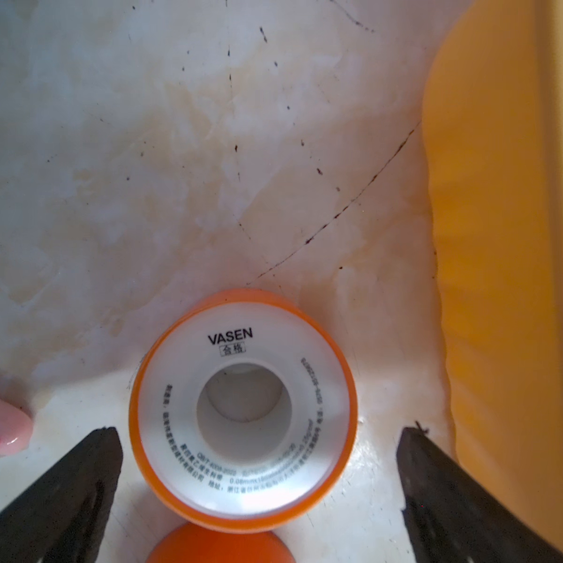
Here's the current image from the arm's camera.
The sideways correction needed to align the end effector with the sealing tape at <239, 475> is 3 millimetres left.
